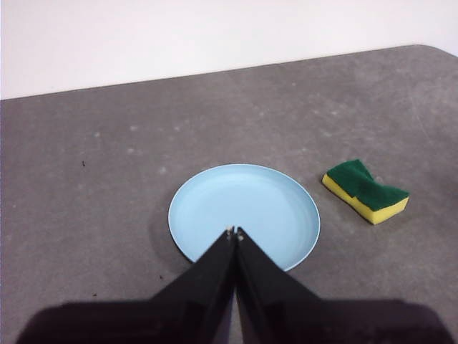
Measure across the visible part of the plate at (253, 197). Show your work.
Real size: about 20.3 cm
Edges: (169, 208), (319, 222)
Size in the image = sqrt((319 - 169)^2 + (222 - 208)^2) = 151 px
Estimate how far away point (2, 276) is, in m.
0.38
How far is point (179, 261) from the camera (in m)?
0.40
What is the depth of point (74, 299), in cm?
35.9
